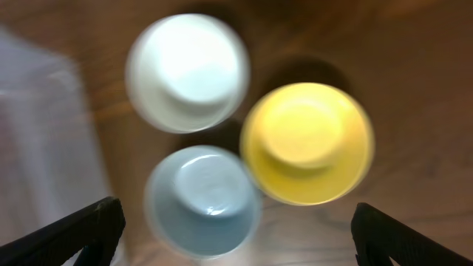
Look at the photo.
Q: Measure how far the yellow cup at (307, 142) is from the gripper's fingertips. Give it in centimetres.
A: about 20.0 cm
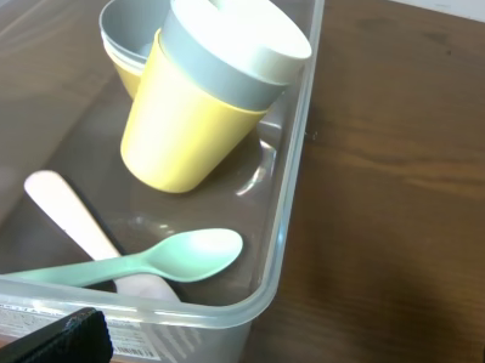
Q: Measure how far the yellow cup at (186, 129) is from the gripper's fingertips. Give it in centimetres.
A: about 15.8 cm
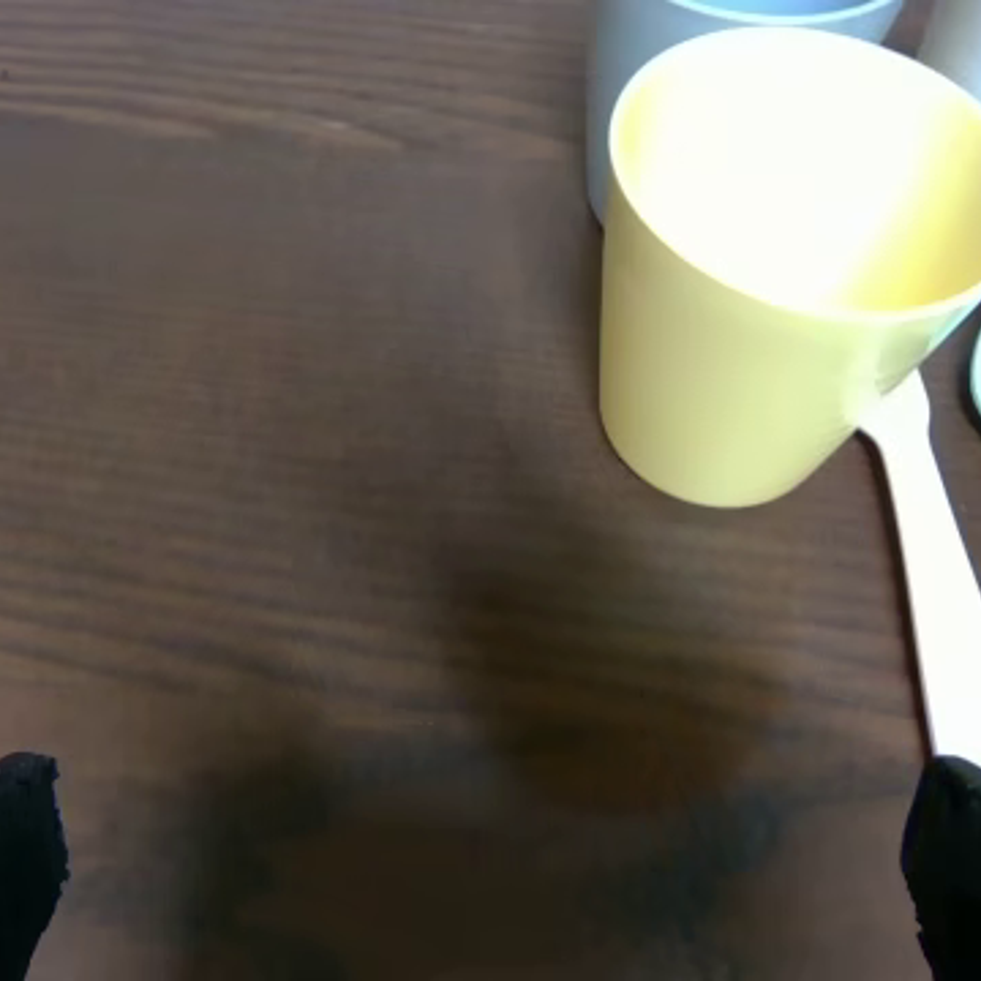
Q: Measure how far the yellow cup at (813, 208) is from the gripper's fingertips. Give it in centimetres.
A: about 16.6 cm
